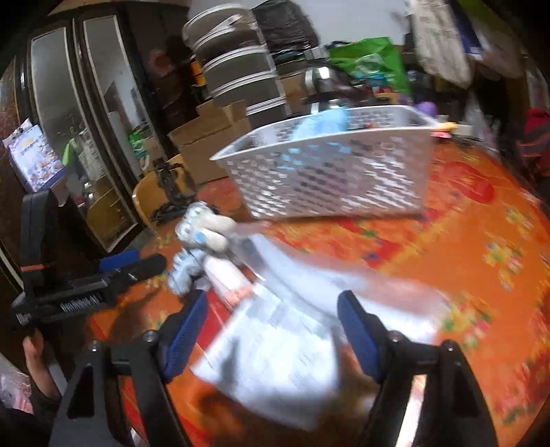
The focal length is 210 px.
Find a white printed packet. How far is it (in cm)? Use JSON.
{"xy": [275, 351], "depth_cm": 15.4}
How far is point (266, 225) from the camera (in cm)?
33.5
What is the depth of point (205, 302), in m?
0.110
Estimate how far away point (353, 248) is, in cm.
23.9
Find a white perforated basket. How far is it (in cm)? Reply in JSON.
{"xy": [330, 172], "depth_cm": 23.1}
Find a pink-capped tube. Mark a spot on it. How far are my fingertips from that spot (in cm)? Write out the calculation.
Where the fingertips would meet: at (274, 294), depth ≈ 12.9 cm
Pink-capped tube: at (230, 282), depth ≈ 21.4 cm
Ahead = object depth - fingertip depth = 21.4 - 12.9 = 8.5 cm
Right of the fingertips ≈ -4.5 cm
Down from the fingertips ≈ 1.2 cm
Straight-line distance = √(ahead² + right² + down²) = √(8.5² + (-4.5)² + 1.2²) = 9.7 cm
